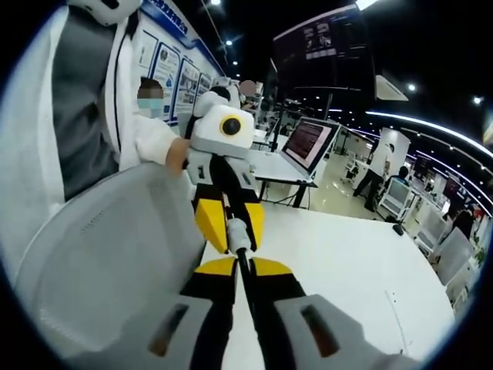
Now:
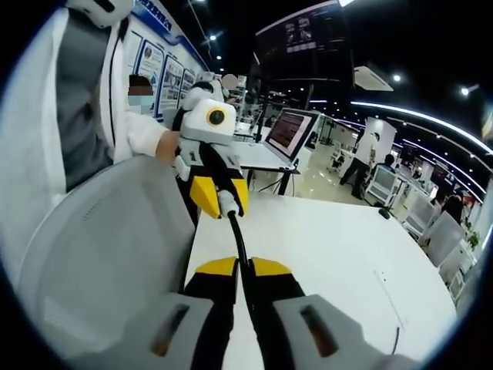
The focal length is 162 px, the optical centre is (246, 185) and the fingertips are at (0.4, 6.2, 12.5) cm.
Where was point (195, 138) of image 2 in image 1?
[206, 149]
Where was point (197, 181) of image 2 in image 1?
[203, 205]
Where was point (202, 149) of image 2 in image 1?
[213, 164]
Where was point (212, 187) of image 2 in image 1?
[220, 214]
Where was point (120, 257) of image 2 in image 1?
[123, 268]
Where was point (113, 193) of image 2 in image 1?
[118, 202]
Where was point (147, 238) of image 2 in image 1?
[153, 250]
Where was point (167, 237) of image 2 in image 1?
[175, 249]
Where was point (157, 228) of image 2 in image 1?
[164, 240]
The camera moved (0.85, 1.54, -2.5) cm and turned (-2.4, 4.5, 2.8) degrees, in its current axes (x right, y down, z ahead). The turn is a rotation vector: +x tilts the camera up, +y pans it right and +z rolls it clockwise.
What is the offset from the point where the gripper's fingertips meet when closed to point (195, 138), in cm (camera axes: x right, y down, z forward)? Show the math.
Match in image 1: (206, 149)
Lens distortion: small
Without the rotation = (206, 149) rotated by (2.4, -4.5, -2.8) degrees = (190, 143)
Parallax in x = 190 - 195 = -5 px, too small to triangulate
Depth by eye ≈ 21.7 cm
Right of the camera ≈ -7.3 cm
Down from the camera ≈ -6.8 cm
From the fingertips = (right, down, depth) - fingertips = (-7.3, -6.8, 21.7) - (0.4, 6.2, 12.5) = (-7.7, -13.0, 9.2) cm
If I closed now, would that point be between the fingertips? no
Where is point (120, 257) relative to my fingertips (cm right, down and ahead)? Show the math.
Match in image 1: (123, 268)
Lens distortion: too large to triangulate
Depth by eye ≈ 18.1 cm
Right of the camera ≈ -20.0 cm
Down from the camera ≈ 11.3 cm
From the fingertips = (right, down, depth) - fingertips = (-20.0, 11.3, 18.1) - (0.4, 6.2, 12.5) = (-20.4, 5.1, 5.6) cm
If I closed now, would that point be between the fingertips? no
